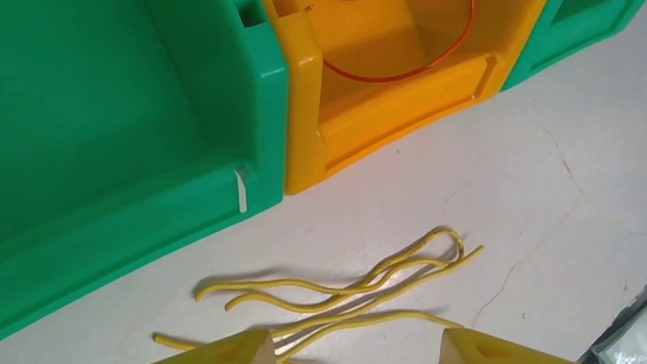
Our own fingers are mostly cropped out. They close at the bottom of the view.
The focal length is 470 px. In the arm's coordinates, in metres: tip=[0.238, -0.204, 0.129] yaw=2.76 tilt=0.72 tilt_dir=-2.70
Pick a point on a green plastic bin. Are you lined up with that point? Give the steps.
Green plastic bin: pixel (127, 75)
Where the gripper would land if lowered straight down: (217, 280)
Error right in the image ≈ -0.035 m
Error up in the image ≈ 0.079 m
Image right, in the arm's axes = (cos(yaw), sin(yaw)) = (cos(2.76), sin(2.76)) = (-0.928, 0.372)
Image up, in the arm's axes = (-sin(yaw), cos(yaw)) = (-0.372, -0.928)
Move = error right × image right + error up × image up = -0.035 × (-0.928, 0.372) + 0.079 × (-0.372, -0.928) = (0.003, -0.086) m
New position = tip + move = (0.238, -0.204) + (0.003, -0.086) = (0.241, -0.290) m
Length of the move = √(0.003² + (-0.086)²) = 0.086 m
Lined up (within 0.02 m)? 0.086 ≥ 0.02, so no
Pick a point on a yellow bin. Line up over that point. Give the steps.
Yellow bin: pixel (384, 33)
Where the gripper would land if lowered straight down: (217, 280)
Error right in the image ≈ 0.078 m
Error up in the image ≈ 0.113 m
Image right, in the arm's axes = (cos(yaw), sin(yaw)) = (cos(2.76), sin(2.76)) = (-0.928, 0.372)
Image up, in the arm's axes = (-sin(yaw), cos(yaw)) = (-0.372, -0.928)
Move = error right × image right + error up × image up = 0.078 × (-0.928, 0.372) + 0.113 × (-0.372, -0.928) = (-0.114, -0.076) m
New position = tip + move = (0.238, -0.204) + (-0.114, -0.076) = (0.124, -0.280) m
Length of the move = √((-0.114)² + (-0.076)²) = 0.137 m
Already lined up (within 0.02 m)? 0.137 ≥ 0.02, so no
